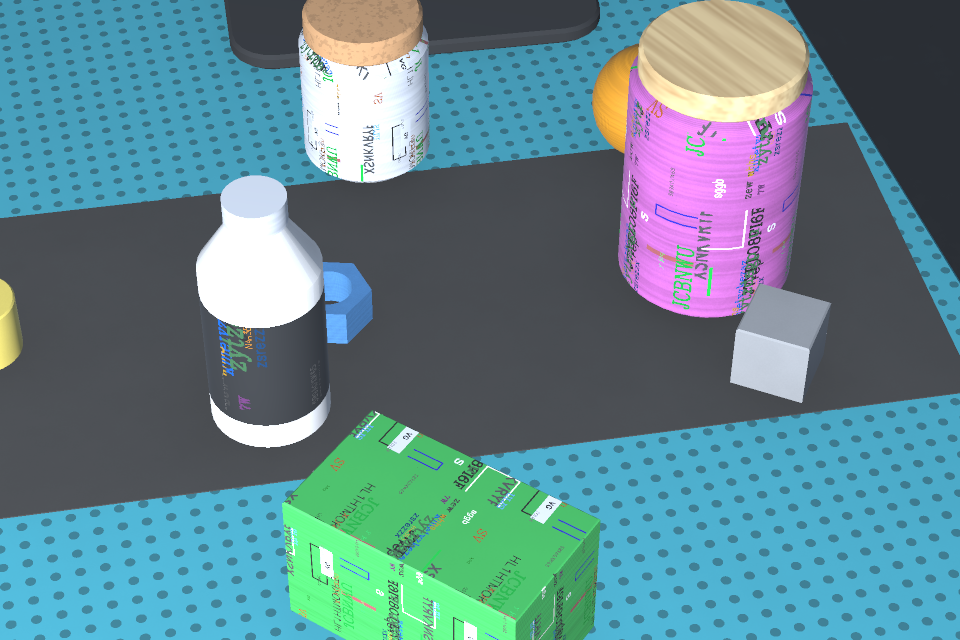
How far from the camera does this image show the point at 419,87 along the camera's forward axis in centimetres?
120.3

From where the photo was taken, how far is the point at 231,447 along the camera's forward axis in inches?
42.88

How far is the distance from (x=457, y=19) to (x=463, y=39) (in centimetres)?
1.9

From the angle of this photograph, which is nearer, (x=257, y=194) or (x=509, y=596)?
(x=509, y=596)

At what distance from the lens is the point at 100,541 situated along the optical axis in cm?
104.6

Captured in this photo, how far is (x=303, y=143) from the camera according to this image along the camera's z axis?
125.9 cm

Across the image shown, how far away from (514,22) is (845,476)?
384 millimetres

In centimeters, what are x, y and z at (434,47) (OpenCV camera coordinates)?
(-2.6, -15.9, 131.4)

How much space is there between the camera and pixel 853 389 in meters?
1.120

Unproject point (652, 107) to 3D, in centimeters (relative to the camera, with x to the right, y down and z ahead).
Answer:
(8.3, -10.2, 108.2)

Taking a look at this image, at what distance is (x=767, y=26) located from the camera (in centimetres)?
109.9

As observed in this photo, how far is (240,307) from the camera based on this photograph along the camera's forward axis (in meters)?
1.027

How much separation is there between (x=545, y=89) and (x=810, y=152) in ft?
0.514

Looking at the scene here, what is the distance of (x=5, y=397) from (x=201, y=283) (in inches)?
5.58

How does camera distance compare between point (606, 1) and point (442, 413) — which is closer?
point (442, 413)

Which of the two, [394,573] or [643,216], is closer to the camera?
[394,573]

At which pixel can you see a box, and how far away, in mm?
[434, 546], 949 mm

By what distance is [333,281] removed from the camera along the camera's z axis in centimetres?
115.5
